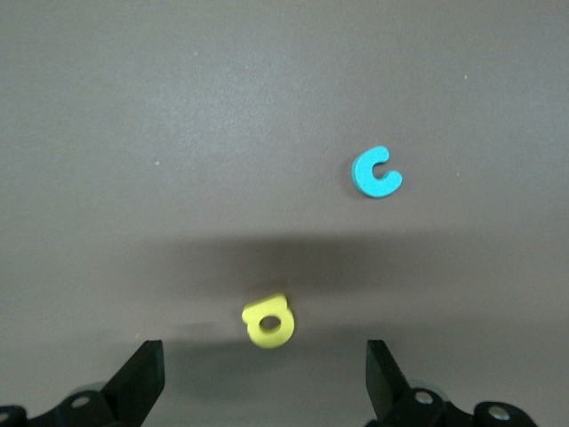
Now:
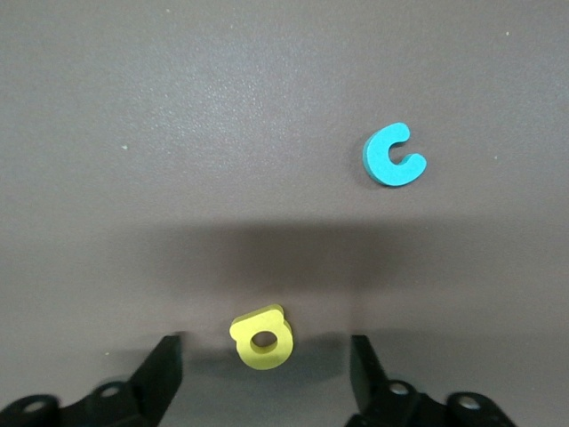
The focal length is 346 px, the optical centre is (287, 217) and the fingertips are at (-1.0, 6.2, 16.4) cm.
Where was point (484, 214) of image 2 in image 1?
[450, 221]
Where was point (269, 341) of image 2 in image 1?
[274, 324]
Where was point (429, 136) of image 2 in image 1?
[405, 157]
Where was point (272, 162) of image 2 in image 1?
[278, 176]
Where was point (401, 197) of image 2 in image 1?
[382, 206]
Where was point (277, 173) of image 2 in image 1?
[282, 186]
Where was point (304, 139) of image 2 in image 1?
[304, 158]
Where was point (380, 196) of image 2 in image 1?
[366, 205]
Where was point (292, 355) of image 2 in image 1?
[293, 336]
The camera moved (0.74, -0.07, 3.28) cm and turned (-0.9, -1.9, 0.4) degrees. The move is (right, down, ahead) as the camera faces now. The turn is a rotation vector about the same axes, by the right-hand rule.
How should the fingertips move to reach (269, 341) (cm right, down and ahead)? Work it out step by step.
In image 1: (274, 324)
Lens distortion: small
Without the rotation = (274, 324) rotated by (0.9, 1.9, -0.4) degrees = (286, 318)
Parallax in y = 318 - 341 = -23 px
Pixels from centre = 318 - 217 = 101 px
Depth = (focal length * move down - pixels from centre * move ahead) / parallax = (346 * (-0.07) - 101 * 3.28) / (-23) = (-24.22 - 331.28) / (-23) = -355.5 / (-23) = 15.5 cm
Right of the camera = (x - centre x) * depth / focal length = (269 - 287) * 15.5 / 346 = -0.8 cm
Down from the camera = (y - centre y) * depth / focal length = (341 - 217) * 15.5 / 346 = 5.6 cm
Offset = (right, down, depth) - fingertips = (-0.8, 5.6, 15.5) - (-1.0, 6.2, 16.4) = (0.2, -0.6, -0.9) cm
Between the fingers? yes
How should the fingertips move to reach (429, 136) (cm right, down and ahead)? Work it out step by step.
In image 1: (405, 157)
Lens distortion: small
Without the rotation = (405, 157) rotated by (0.9, 1.9, -0.4) degrees = (418, 150)
Parallax in y = 150 - 136 = 14 px
Pixels from centre = 150 - 217 = -67 px
Depth = (focal length * move down - pixels from centre * move ahead) / parallax = (346 * (-0.07) - (-67) * 3.28) / 14 = (-24.22 - (-219.76)) / 14 = 195.54 / 14 = 14.0 cm
Right of the camera = (x - centre x) * depth / focal length = (429 - 287) * 14.0 / 346 = 5.7 cm
Down from the camera = (y - centre y) * depth / focal length = (136 - 217) * 14.0 / 346 = -3.3 cm
Offset = (right, down, depth) - fingertips = (5.7, -3.3, 14.0) - (-1.0, 6.2, 16.4) = (6.7, -9.5, -2.4) cm
Between the fingers? no
